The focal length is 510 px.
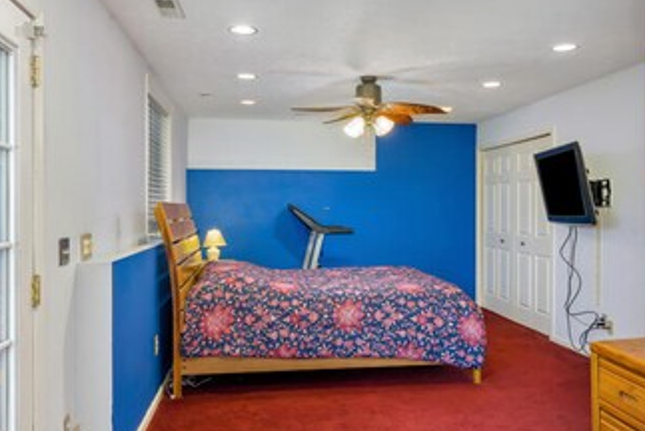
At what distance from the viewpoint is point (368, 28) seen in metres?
2.92

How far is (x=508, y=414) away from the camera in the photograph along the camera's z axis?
3068 mm

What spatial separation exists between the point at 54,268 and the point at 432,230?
190 inches

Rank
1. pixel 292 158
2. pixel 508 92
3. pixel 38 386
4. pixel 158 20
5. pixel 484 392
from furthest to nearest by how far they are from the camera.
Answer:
pixel 292 158, pixel 508 92, pixel 484 392, pixel 158 20, pixel 38 386

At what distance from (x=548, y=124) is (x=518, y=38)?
1.94 metres

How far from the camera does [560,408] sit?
3131mm

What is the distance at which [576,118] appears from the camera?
4373mm

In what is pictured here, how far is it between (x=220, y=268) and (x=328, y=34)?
2.03 m

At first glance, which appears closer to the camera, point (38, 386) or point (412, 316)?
point (38, 386)

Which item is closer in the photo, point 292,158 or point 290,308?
point 290,308

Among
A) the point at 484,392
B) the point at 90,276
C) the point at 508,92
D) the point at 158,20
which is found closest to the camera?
the point at 90,276

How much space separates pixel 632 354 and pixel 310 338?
2.16 m

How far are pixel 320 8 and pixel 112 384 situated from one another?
2.05 meters

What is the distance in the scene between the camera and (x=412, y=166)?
20.1 ft

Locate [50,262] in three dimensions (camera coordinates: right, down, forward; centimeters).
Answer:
(-98, 17, 192)

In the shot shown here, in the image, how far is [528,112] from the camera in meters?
5.09

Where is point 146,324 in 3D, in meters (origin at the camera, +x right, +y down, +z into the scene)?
(-0.99, 0.62, 2.98)

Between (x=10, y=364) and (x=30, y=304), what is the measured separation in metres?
0.20

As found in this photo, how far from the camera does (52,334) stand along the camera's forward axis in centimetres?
195

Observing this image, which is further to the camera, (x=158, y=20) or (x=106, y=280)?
(x=158, y=20)

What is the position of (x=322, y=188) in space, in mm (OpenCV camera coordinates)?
(21, -321, 6067)

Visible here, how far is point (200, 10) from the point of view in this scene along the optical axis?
8.83 feet

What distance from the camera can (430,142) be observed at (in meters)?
6.15
